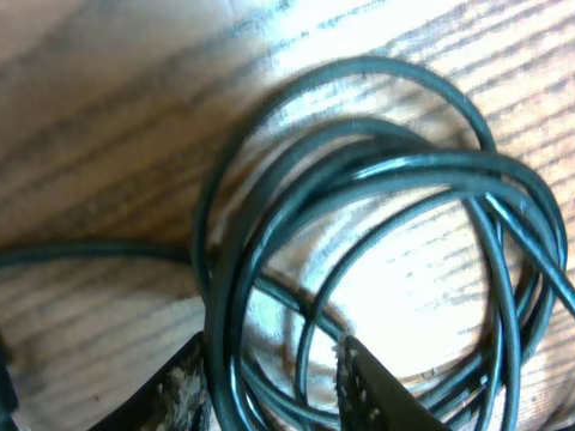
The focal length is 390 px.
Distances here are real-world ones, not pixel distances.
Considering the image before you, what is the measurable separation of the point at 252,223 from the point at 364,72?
0.047 metres

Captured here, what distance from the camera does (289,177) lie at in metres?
0.101

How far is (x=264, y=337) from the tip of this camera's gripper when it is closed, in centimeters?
2.1

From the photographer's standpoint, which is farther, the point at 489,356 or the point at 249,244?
the point at 489,356

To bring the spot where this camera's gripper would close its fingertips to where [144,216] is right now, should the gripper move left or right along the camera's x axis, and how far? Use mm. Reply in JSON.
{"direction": "left", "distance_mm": 34}

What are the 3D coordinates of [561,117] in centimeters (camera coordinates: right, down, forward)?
(7.9, -2.8, 11.2)

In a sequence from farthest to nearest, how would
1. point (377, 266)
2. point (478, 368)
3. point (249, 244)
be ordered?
1. point (478, 368)
2. point (377, 266)
3. point (249, 244)

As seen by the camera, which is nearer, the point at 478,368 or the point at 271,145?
the point at 271,145

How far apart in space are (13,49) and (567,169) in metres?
0.150

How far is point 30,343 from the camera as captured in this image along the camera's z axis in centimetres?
10.3

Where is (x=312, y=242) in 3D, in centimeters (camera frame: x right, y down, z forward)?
(0.7, 0.8, 11.0)

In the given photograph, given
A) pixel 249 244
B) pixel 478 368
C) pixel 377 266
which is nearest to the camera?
pixel 249 244

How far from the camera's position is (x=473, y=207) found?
11.2cm

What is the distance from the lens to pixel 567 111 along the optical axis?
4.41 inches

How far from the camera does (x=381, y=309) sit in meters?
0.122

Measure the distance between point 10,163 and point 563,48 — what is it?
143mm

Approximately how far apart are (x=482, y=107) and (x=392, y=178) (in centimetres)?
3.5

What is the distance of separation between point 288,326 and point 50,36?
9.4 centimetres

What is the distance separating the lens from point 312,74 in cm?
9.4

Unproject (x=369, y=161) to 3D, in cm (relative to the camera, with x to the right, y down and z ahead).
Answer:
(2.1, -1.4, 9.9)

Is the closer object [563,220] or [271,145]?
[271,145]

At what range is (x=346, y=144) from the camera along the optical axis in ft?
0.332

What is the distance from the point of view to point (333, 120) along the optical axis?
99 millimetres

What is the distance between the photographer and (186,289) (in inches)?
4.20

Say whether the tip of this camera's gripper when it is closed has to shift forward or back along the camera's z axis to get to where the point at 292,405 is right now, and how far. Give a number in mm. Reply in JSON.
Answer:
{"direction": "forward", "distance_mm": 18}

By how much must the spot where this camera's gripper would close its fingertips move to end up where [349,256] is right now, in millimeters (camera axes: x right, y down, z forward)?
(20, -22, 17)
